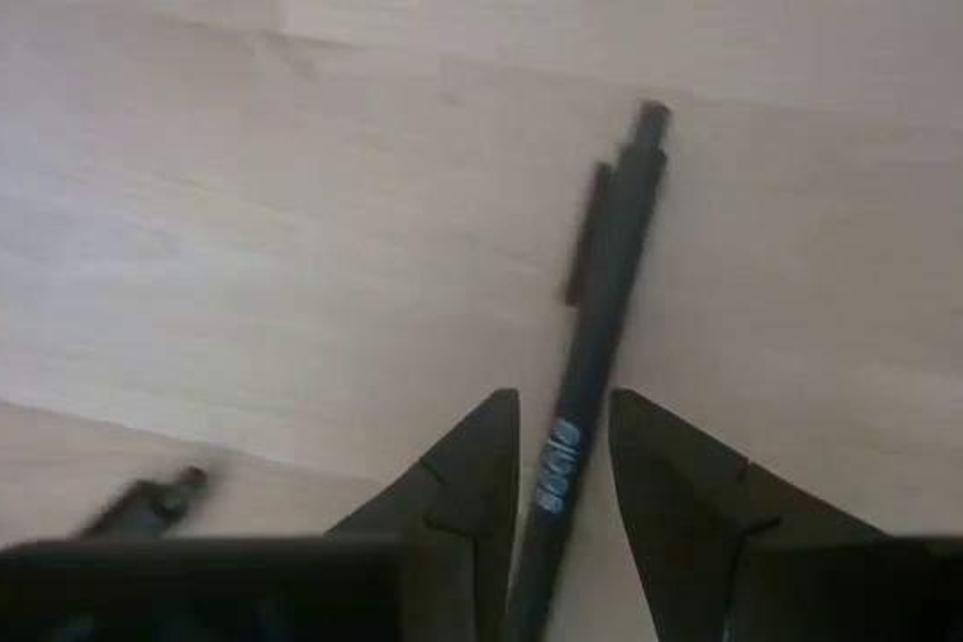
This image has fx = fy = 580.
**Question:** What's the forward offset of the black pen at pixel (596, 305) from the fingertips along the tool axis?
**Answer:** 1.8 centimeters

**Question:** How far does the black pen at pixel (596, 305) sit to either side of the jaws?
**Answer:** right by 0.5 centimeters

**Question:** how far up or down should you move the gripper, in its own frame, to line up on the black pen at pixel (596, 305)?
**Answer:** up by 1.5 centimeters

